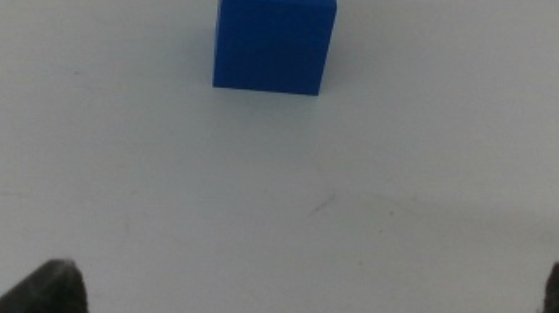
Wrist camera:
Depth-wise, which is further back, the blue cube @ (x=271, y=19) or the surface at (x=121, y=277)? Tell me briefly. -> the blue cube @ (x=271, y=19)
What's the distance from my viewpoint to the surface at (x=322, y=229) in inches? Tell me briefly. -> Around 11.5 inches.
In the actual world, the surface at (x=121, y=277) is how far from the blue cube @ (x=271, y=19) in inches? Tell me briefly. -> It's about 5.3 inches.
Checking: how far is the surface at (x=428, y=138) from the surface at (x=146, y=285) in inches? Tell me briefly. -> They're about 5.9 inches apart.
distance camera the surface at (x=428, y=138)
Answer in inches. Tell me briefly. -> That's 13.6 inches.
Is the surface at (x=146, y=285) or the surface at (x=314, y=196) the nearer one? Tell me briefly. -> the surface at (x=146, y=285)
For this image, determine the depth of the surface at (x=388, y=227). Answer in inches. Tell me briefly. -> It's 11.8 inches away.
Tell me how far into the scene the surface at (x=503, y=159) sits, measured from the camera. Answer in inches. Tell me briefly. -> Depth: 13.5 inches.
